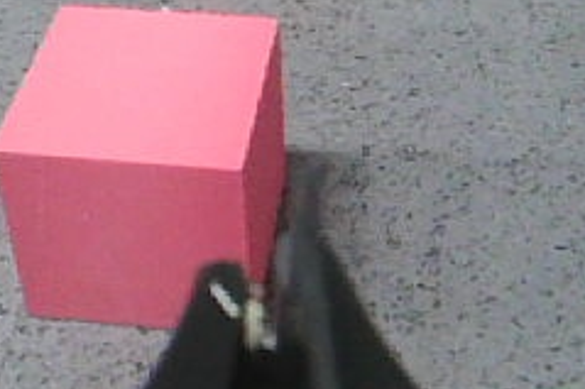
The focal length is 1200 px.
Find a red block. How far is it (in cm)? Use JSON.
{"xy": [140, 140], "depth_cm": 28.7}
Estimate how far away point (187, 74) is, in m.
0.306
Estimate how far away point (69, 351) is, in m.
0.312
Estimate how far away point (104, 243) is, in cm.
29.9
